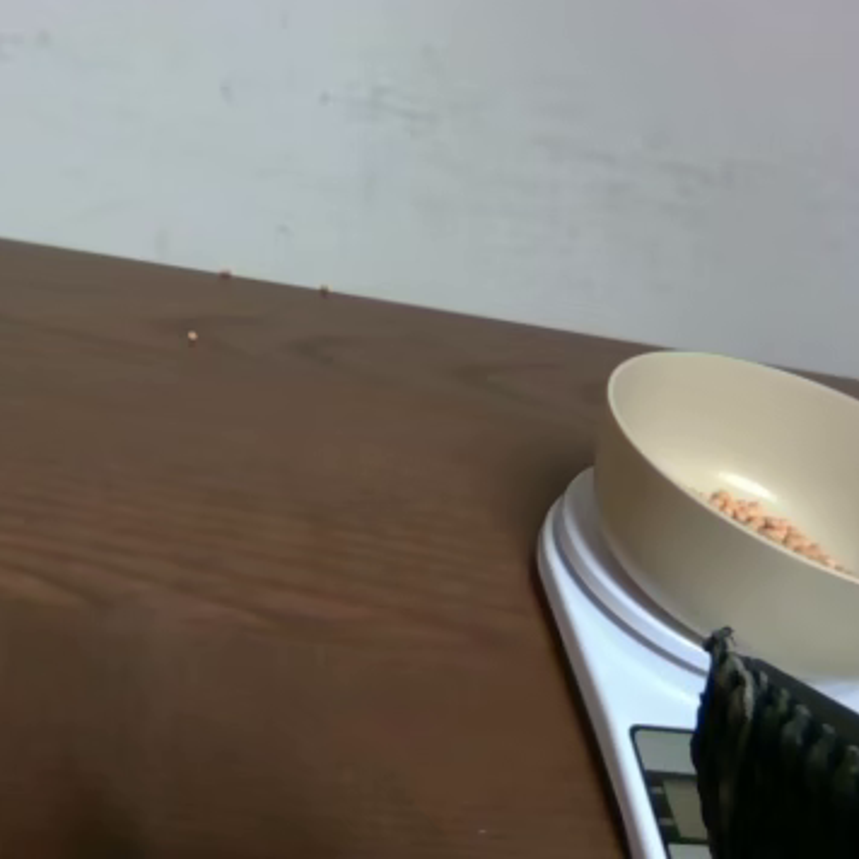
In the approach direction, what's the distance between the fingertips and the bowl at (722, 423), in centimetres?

27.8 cm

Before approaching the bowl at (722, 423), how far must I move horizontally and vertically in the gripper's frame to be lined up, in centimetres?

right: 19.0 cm / down: 9.7 cm

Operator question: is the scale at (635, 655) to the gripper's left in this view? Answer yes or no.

no

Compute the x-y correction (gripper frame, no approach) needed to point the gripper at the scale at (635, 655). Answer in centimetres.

right: 11.9 cm / down: 14.8 cm

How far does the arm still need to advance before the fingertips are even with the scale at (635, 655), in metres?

0.171 m

